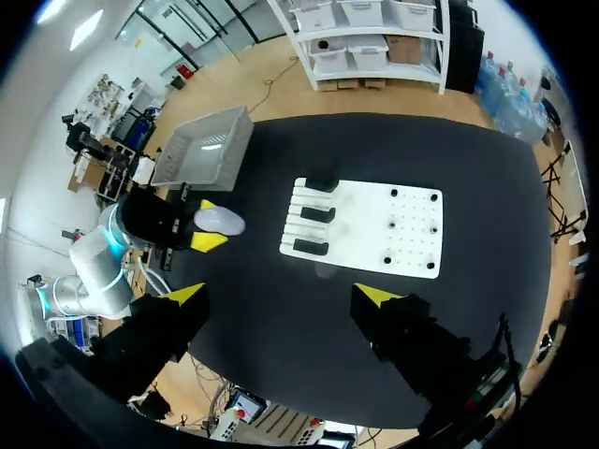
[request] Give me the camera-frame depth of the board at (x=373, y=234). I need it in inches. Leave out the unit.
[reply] 12.4
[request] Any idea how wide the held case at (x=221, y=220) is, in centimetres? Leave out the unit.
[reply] 2.7
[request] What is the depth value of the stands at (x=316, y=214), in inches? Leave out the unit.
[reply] 13.6
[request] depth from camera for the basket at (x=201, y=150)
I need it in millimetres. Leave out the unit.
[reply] 591
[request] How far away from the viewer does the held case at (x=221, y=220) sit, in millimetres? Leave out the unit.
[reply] 203
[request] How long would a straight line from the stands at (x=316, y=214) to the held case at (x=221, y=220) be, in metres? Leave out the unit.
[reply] 0.188
